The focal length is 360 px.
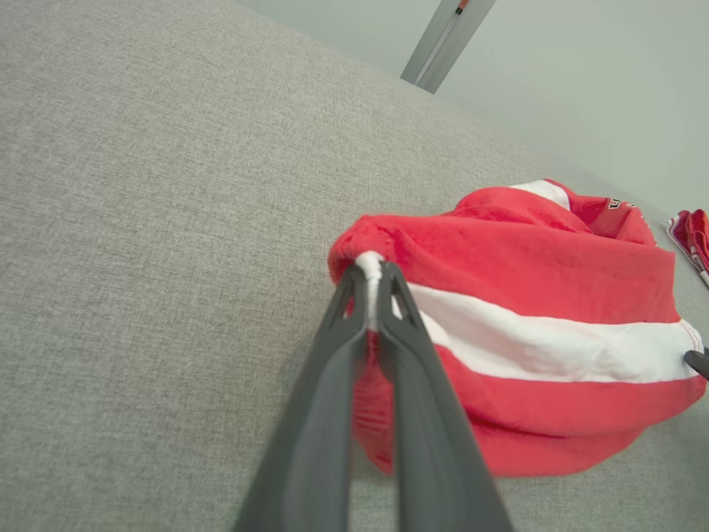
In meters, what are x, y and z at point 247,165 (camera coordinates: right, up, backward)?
(-0.062, 0.059, -0.210)

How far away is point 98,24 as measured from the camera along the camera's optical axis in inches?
9.04

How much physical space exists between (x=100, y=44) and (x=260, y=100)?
0.338 ft

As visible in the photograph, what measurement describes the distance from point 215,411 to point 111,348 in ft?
0.153

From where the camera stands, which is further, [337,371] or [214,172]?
[214,172]

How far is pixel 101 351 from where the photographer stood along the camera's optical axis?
13.7 centimetres

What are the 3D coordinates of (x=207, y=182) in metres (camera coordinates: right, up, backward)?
(-0.078, 0.045, -0.192)

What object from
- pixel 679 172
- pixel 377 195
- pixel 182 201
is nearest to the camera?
pixel 182 201

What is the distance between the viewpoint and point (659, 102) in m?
0.697

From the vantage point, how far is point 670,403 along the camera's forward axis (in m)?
0.226

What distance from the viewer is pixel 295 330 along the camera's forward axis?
171 millimetres

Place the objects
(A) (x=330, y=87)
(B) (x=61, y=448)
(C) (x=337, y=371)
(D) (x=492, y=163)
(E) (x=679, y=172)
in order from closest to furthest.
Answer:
(C) (x=337, y=371), (B) (x=61, y=448), (A) (x=330, y=87), (D) (x=492, y=163), (E) (x=679, y=172)

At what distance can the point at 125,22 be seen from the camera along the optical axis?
24.1cm

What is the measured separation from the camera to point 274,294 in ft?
0.577

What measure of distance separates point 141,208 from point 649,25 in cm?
84.7

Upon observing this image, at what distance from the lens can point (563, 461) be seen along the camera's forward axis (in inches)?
6.93

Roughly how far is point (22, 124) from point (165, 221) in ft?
0.282

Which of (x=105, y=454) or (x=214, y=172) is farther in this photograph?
(x=214, y=172)

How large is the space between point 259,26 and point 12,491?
357 mm

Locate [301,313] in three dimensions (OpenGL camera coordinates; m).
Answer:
(-0.025, -0.023, -0.176)

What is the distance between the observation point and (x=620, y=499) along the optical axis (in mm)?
204

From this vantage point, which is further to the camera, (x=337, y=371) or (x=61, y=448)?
(x=61, y=448)

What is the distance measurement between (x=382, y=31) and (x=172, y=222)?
2.022 feet
